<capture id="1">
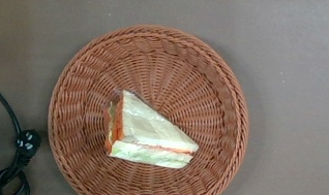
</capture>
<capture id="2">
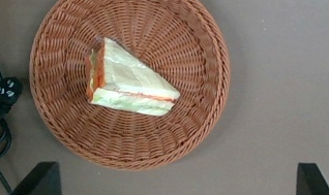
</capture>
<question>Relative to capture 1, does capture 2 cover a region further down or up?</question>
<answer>down</answer>
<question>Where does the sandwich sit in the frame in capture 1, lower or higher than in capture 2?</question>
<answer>lower</answer>
